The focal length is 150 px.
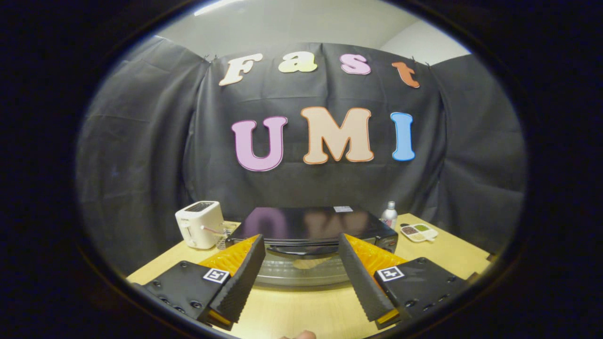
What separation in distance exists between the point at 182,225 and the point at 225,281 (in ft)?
1.64

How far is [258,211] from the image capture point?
40.7cm

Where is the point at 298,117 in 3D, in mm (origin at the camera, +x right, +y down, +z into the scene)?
(-31, -326, 704)

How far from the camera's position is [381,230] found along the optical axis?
264 mm

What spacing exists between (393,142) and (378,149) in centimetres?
10.7

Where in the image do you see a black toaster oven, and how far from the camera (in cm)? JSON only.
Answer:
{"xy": [311, 221], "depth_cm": 33.4}

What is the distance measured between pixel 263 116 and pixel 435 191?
3.871 feet

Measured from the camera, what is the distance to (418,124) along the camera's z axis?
0.69 m

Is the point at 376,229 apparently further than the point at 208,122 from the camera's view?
No

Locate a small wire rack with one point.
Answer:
(226, 235)

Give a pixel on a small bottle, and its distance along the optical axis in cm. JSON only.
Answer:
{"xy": [389, 214], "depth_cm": 48.5}

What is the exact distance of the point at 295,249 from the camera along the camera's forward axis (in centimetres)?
23.0

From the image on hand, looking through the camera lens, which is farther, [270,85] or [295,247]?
[270,85]

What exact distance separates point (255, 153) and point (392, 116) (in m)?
0.77

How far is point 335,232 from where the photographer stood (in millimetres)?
274

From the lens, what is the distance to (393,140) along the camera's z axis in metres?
0.71

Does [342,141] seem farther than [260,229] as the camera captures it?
Yes

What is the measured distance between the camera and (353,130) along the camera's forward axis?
0.70 meters

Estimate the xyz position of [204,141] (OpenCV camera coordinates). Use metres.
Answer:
(-0.575, -0.225, 0.728)

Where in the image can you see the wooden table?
(301,306)

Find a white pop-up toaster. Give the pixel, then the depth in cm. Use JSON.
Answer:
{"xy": [200, 223], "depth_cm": 39.0}

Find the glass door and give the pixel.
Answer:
[301,273]

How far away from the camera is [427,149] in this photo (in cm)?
69.9
